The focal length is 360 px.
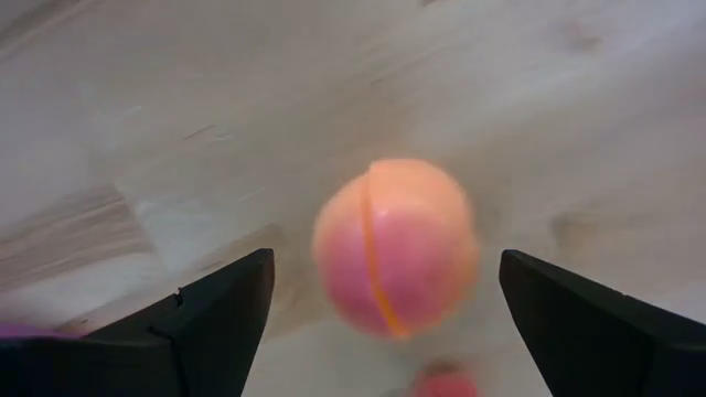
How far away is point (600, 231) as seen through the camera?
0.522 ft

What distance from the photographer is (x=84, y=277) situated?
6.22 inches

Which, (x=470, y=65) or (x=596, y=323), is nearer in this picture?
(x=596, y=323)

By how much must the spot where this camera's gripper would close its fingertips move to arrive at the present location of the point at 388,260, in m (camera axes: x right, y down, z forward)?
(-0.001, -0.002, -0.006)

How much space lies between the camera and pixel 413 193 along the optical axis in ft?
0.35

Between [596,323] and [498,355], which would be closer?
[596,323]

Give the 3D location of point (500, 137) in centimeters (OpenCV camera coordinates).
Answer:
(6.0, -2.7, 14.8)

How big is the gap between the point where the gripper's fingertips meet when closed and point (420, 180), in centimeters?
2.9

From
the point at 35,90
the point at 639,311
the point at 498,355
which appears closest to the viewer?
the point at 639,311

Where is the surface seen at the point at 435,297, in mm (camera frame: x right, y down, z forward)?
(24, 28, 107)

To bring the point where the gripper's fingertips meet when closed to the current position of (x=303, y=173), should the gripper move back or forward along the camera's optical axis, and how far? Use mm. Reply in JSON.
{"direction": "forward", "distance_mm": 40}

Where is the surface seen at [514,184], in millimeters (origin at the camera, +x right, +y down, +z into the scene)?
(68, -7, 153)

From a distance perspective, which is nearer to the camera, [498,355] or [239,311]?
[239,311]

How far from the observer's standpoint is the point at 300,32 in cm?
13.7

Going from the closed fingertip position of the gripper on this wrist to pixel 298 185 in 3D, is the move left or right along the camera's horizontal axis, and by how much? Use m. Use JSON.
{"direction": "left", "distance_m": 0.034}

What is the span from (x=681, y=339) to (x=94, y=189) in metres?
0.19

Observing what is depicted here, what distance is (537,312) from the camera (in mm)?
87

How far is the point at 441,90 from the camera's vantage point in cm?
14.3

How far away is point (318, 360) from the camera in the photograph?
0.17 m

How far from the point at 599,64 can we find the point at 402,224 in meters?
0.11

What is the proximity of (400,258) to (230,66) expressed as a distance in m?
0.10

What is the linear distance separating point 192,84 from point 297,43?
4.4cm

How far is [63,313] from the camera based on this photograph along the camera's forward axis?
157 millimetres

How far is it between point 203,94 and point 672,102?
192 millimetres

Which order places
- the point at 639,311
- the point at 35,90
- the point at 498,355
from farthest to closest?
1. the point at 498,355
2. the point at 35,90
3. the point at 639,311

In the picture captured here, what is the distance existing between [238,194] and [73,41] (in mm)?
84

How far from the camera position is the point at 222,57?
0.14m
